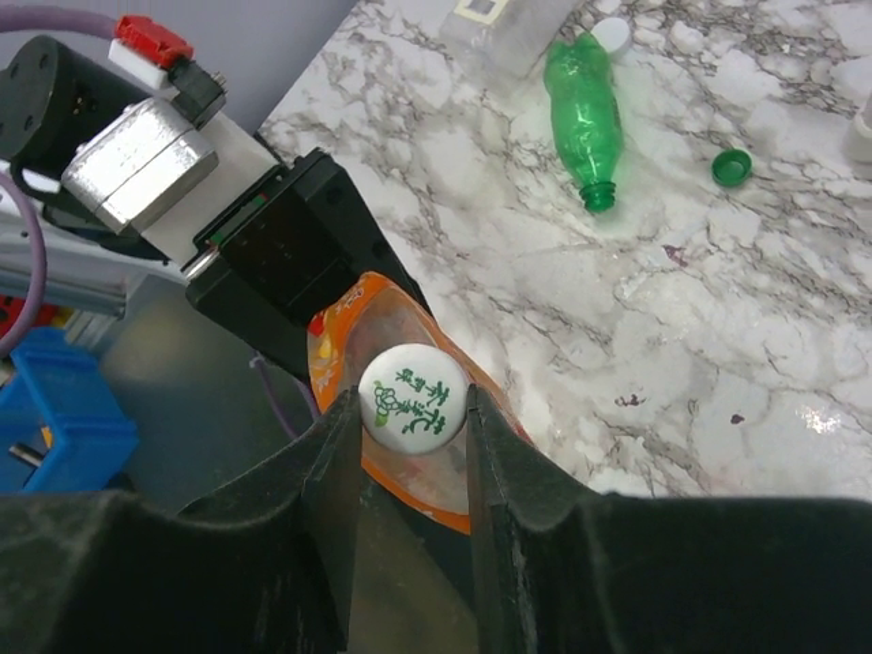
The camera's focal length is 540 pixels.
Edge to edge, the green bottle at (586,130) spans six centimetres.
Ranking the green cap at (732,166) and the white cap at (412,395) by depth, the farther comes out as the green cap.
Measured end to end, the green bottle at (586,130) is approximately sixteen centimetres.
